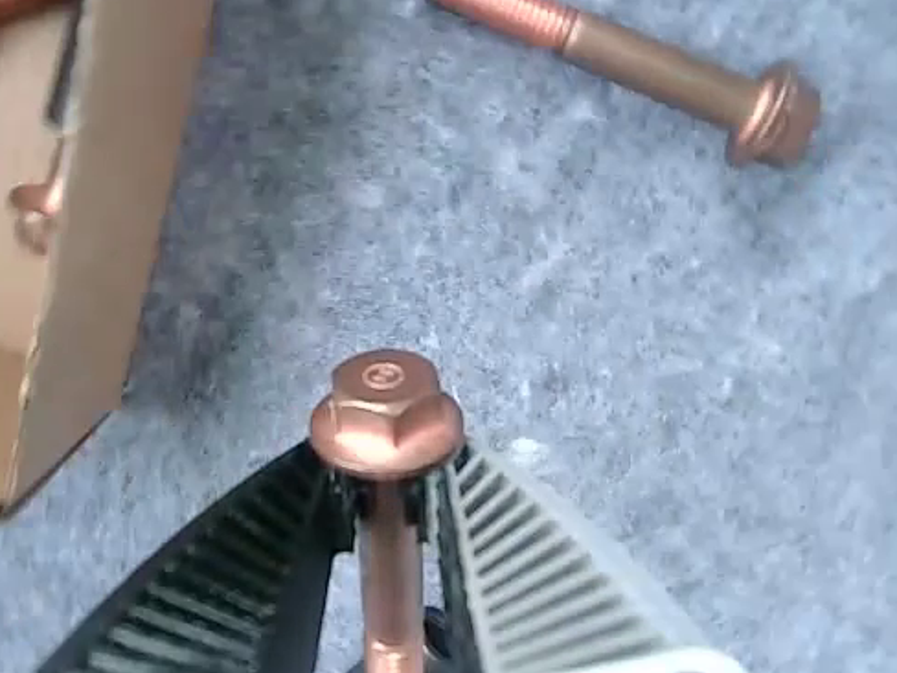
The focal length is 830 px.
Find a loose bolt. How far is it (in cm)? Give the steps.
Pixel: (618, 56)
Endpoints: (463, 18), (815, 129)
Span in pixels = sqrt((815 - 463)^2 + (129 - 18)^2) = 369 px
Physical span ≈ 6.7 cm
Distance from the camera = focal length * physical span / span in pixels = 830 * 6.7 / 369 = 15.1 cm
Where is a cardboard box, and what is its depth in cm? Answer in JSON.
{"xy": [140, 157], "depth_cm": 15.1}
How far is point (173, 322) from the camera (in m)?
0.188
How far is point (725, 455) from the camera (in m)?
0.188
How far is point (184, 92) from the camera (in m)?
0.162
